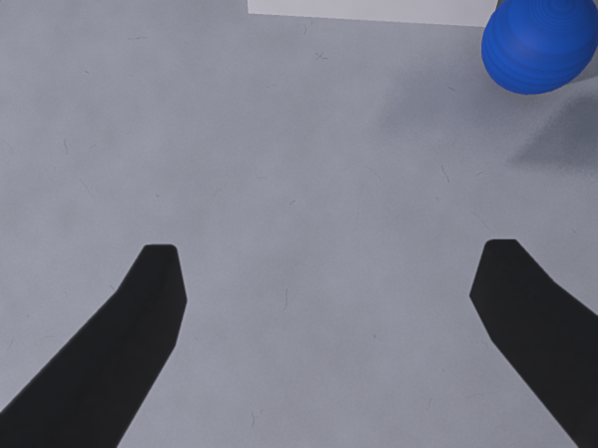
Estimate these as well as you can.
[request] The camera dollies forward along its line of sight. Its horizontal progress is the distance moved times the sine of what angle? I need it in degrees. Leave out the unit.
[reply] 15
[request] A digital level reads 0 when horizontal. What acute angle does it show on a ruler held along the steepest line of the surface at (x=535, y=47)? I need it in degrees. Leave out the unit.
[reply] 48
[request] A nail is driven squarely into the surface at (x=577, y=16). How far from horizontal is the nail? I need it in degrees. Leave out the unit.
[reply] 68
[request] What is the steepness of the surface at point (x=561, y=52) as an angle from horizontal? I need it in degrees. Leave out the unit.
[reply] 50
